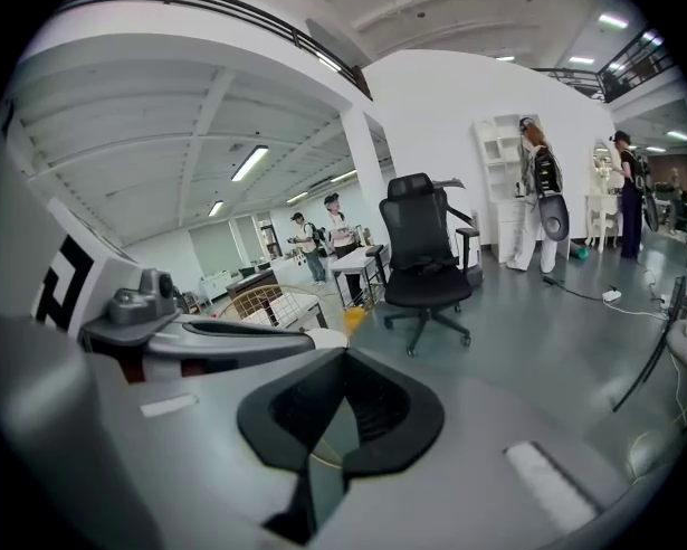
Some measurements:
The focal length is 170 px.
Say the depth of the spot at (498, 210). 1.34 meters
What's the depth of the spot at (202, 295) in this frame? 4.33 meters
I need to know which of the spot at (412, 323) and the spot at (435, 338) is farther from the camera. The spot at (412, 323)
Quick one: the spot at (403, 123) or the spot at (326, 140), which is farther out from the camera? The spot at (326, 140)
